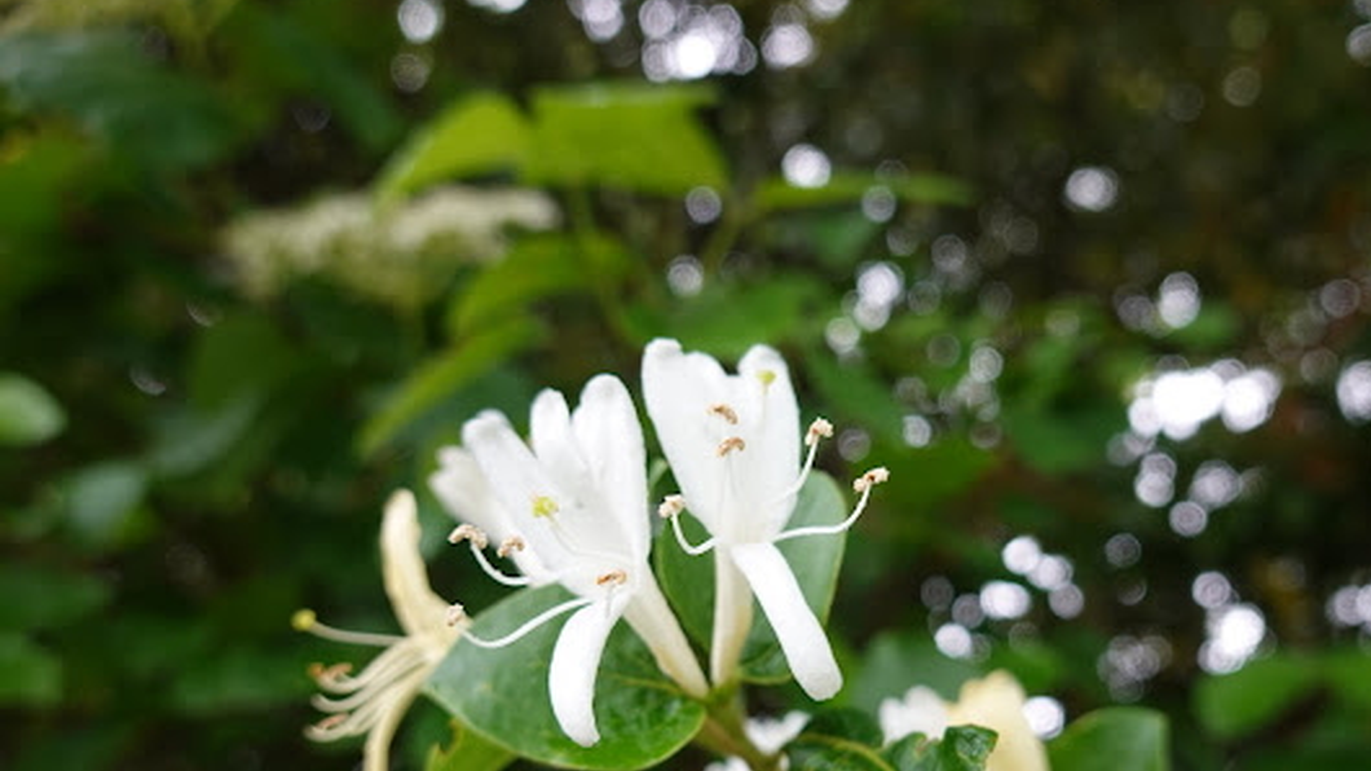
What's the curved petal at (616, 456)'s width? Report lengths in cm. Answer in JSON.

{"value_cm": 0.6}

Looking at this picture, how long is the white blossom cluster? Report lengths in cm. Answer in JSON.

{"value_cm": 7.4}

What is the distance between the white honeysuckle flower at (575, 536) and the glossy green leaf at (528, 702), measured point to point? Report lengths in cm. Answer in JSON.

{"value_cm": 1.9}

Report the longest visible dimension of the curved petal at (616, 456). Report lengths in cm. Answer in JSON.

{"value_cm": 1.9}

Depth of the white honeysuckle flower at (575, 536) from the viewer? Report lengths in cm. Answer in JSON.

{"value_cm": 20.6}

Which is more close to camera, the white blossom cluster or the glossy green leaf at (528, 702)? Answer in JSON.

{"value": "glossy green leaf"}

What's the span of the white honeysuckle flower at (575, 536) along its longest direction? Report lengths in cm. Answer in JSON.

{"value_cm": 3.6}

